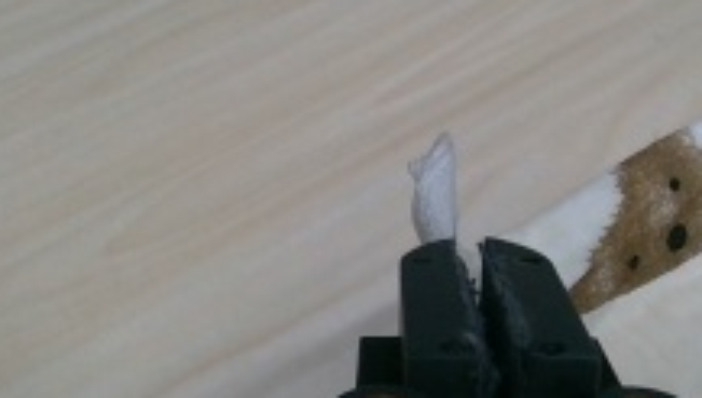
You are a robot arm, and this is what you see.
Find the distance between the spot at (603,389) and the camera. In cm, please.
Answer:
About 7.4 centimeters from the camera.
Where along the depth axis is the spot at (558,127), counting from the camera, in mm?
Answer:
230 millimeters from the camera.
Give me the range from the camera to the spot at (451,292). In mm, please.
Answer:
Estimated at 89 millimeters.
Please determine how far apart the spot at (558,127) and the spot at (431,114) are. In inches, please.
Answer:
Looks like 1.7 inches.
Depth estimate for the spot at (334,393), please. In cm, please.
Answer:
Its depth is about 17.9 centimeters.
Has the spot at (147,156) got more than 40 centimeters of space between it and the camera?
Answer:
No.
